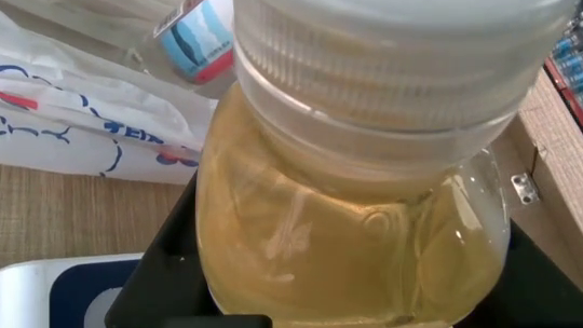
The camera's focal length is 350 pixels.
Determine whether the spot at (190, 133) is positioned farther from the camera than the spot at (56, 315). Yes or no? Yes.
